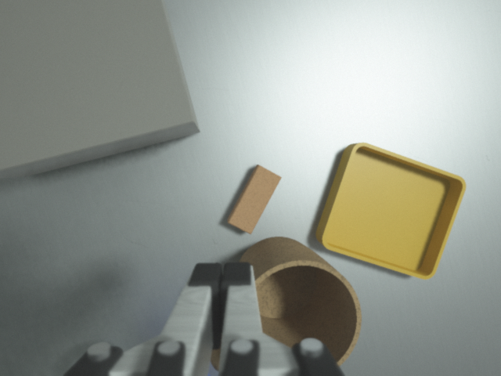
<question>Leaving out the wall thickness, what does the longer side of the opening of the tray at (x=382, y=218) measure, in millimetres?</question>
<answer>94 mm.</answer>
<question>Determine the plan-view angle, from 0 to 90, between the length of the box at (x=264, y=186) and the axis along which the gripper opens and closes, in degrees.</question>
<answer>61 deg.</answer>
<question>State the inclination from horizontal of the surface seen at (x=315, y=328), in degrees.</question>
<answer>88 deg.</answer>
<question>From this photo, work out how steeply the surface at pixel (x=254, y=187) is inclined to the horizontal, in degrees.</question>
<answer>1 deg.</answer>
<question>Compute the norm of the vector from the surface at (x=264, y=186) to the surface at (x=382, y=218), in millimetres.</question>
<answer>106 mm.</answer>
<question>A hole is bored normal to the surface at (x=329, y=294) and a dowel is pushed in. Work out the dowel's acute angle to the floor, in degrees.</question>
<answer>2 deg.</answer>
